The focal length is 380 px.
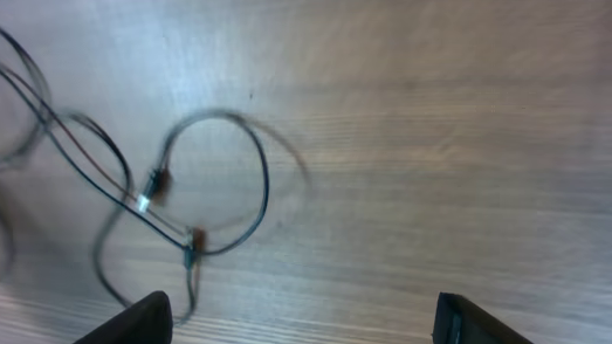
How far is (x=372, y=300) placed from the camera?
26.8cm

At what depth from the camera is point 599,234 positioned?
21.4cm

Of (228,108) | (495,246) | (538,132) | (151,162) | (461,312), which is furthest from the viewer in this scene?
(151,162)

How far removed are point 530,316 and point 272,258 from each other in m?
0.176

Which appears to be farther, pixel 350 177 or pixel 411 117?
pixel 350 177

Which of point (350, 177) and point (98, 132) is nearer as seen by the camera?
point (350, 177)

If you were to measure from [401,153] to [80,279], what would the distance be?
0.319m

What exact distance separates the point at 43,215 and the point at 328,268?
0.898ft

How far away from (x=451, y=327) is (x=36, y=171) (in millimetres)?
378

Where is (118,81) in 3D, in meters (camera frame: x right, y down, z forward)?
(-0.144, -0.070, 0.292)

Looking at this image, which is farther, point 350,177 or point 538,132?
point 350,177

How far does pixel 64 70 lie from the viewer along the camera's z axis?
1.006ft

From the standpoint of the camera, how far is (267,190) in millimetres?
274

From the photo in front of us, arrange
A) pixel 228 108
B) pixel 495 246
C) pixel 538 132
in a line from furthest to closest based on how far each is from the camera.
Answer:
pixel 228 108 > pixel 495 246 > pixel 538 132

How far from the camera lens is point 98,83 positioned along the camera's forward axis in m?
0.299

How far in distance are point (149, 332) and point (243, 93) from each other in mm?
202

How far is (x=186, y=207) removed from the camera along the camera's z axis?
0.983 feet

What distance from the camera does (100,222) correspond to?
33.2 centimetres

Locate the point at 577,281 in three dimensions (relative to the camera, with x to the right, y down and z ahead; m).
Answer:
(0.162, 0.065, 0.223)

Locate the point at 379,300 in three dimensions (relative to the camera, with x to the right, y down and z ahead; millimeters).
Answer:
(52, 90, 266)

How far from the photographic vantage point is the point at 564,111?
206mm

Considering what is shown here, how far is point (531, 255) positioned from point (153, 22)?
0.296 metres

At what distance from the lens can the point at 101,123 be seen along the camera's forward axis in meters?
0.307
